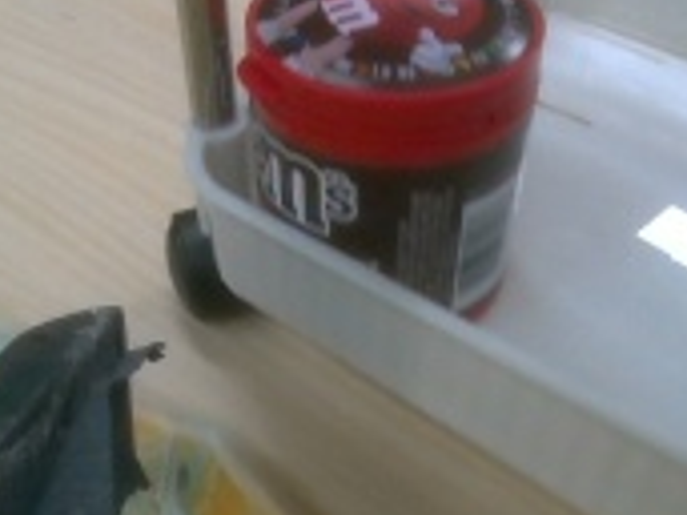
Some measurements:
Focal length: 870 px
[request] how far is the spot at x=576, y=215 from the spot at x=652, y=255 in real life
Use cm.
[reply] approx. 2.7 centimetres
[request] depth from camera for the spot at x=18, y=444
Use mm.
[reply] approx. 70 millimetres
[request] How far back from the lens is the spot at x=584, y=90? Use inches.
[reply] approx. 12.8 inches
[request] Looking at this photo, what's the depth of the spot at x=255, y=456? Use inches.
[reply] approx. 9.8 inches
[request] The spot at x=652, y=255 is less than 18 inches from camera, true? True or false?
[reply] true
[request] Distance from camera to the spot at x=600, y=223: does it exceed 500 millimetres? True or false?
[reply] false
